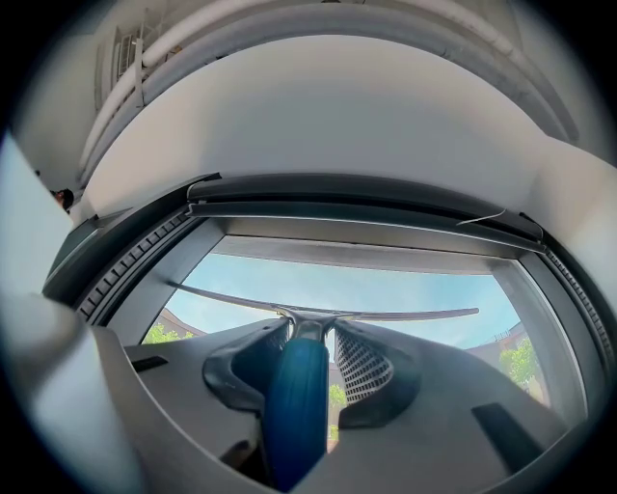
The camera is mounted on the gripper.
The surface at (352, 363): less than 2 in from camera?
no
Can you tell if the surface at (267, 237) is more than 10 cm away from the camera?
yes
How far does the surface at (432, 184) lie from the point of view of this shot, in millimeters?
I'd estimate 227 mm.
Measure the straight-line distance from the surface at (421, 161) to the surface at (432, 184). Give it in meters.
0.05 m or so.
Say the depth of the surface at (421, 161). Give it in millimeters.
I'd estimate 207 mm.
